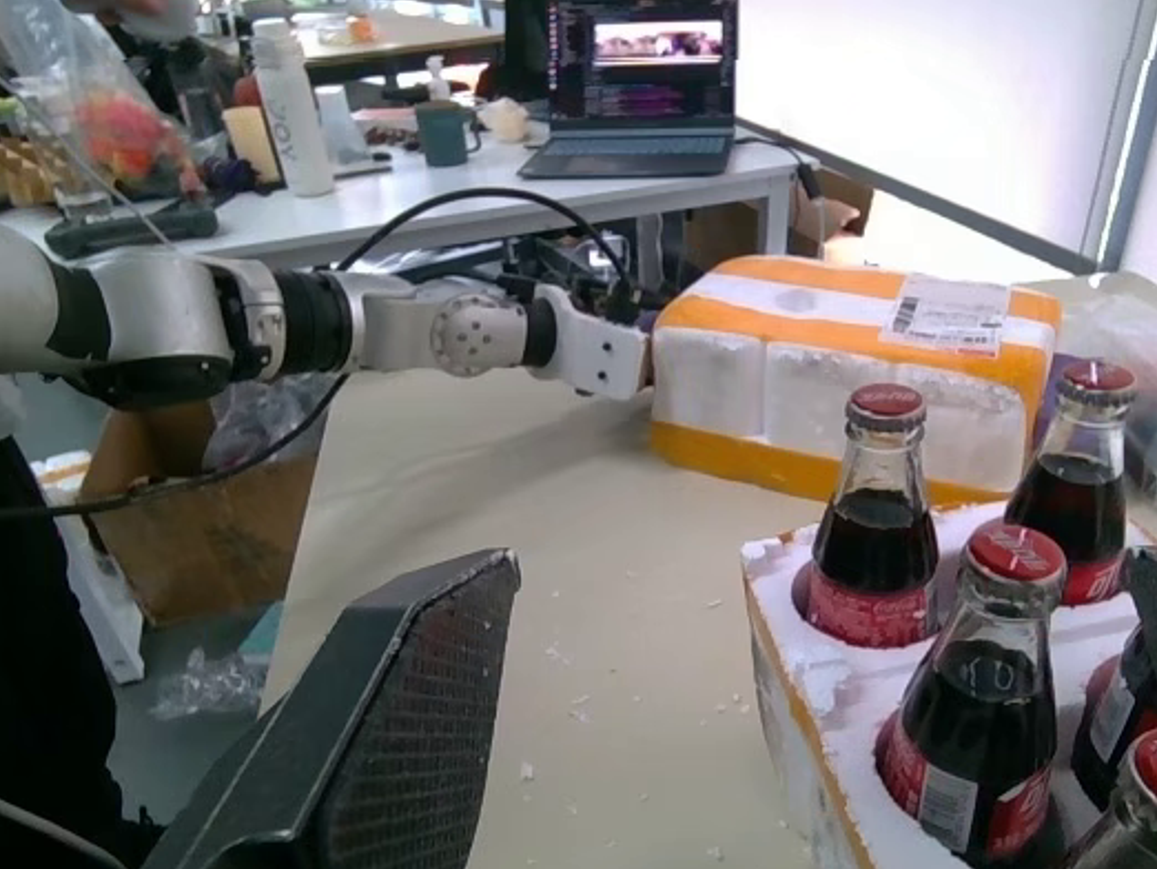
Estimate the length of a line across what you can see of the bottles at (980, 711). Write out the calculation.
Physical size ≈ 4.7 cm
Endpoints: (894, 710), (1056, 712)
Size in pixels = √((1056 − 894)² + (712 − 710)²) = 162 px
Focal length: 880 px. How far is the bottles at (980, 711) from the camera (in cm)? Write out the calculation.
Distance from the camera = focal length × physical size ÷ size in pixels = 880 × 4.7 ÷ 162 = 25.5 cm
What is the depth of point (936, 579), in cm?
34.2
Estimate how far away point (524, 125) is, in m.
1.648
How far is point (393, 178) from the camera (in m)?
1.449
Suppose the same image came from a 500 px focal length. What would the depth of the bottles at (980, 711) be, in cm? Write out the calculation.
Distance from the camera = focal length × physical size ÷ size in pixels = 500 × 4.7 ÷ 162 = 14.5 cm
